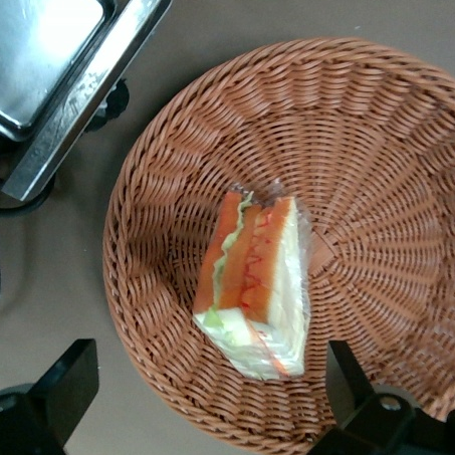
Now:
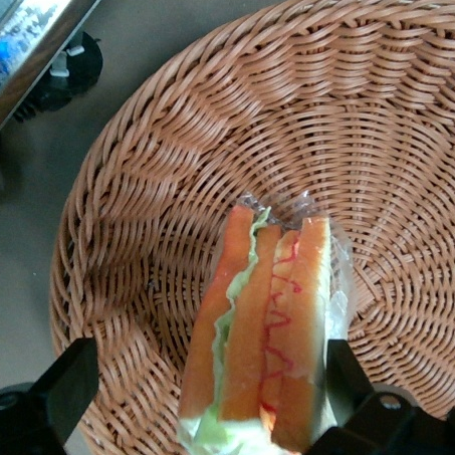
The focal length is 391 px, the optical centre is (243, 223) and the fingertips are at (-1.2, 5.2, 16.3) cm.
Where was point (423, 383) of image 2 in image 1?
[376, 318]
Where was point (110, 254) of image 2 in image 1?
[142, 230]
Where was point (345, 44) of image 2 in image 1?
[297, 75]
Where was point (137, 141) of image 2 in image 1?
[157, 149]
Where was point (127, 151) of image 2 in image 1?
[151, 157]
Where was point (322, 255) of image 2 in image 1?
[286, 221]
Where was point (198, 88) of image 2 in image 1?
[197, 112]
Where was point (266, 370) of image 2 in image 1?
[245, 287]
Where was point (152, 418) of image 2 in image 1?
[176, 347]
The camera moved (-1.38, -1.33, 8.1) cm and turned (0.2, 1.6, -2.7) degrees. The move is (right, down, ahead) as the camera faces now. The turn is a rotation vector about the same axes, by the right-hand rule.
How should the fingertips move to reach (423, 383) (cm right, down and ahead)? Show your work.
Match in image 1: (376, 318)
Lens distortion: small
Corrected for the turn = (376, 318) rotated by (-0.2, -1.6, 2.7) degrees = (359, 324)
Disparity in x = 359 - 423 = -64 px
Pixels from centre = 359 - 243 = 116 px
Depth = (focal length · move right - pixels from centre · move ahead) / disparity = (391 · (-1.38) - 116 · 8.1) / (-64) = (-539.58 - 939.6) / (-64) = -1479.18 / (-64) = 23.1 cm
Right of the camera = (x - centre x) · depth / focal length = (423 - 243) · 23.1 / 391 = 10.6 cm
Down from the camera = (y - centre y) · depth / focal length = (383 - 223) · 23.1 / 391 = 9.5 cm
From the fingertips = (right, down, depth) - fingertips = (10.6, 9.5, 23.1) - (-1.2, 5.2, 16.3) = (11.8, 4.3, 6.8) cm
Between the fingers? no
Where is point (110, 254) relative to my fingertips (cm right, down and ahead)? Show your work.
Match in image 1: (142, 230)
Lens distortion: small
Corrected for the turn = (142, 230) rotated by (-0.2, -1.6, 2.7) degrees = (130, 226)
Disparity in y = 226 - 254 = -28 px
Pixels from centre = 226 - 223 = 3 px
Depth = (focal length · move down - pixels from centre · move ahead) / disparity = (391 · (-1.33) - 3 · 8.1) / (-28) = (-520.03 - 24.3) / (-28) = -544.33 / (-28) = 19.4 cm
Right of the camera = (x - centre x) · depth / focal length = (110 - 243) · 19.4 / 391 = -6.6 cm
Down from the camera = (y - centre y) · depth / focal length = (254 - 223) · 19.4 / 391 = 1.5 cm
From the fingertips = (right, down, depth) - fingertips = (-6.6, 1.5, 19.4) - (-1.2, 5.2, 16.3) = (-5.4, -3.7, 3.1) cm
Between the fingers? no
